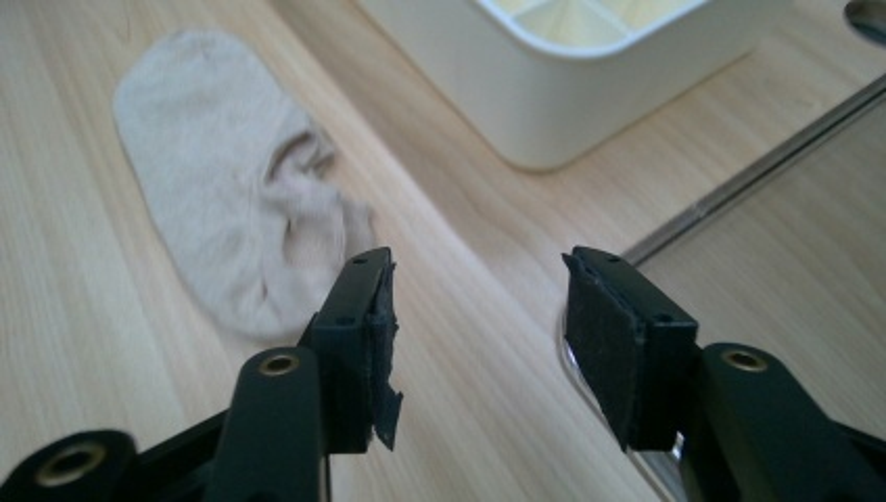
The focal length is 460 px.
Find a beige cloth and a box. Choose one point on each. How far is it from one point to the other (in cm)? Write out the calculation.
Beige cloth: at (262, 231), depth ≈ 20.5 cm
Box: at (552, 70), depth ≈ 15.9 cm
Gap across the image ≈ 13.2 cm
Depth gap = 20.5 − 15.9 = 4.6 cm
Straight-line distance = √(gap across the image² + depth gap²) = √(13.2² + 4.6²) = 14.0 cm
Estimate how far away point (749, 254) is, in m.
0.204
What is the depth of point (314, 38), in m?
0.262
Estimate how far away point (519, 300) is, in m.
0.193
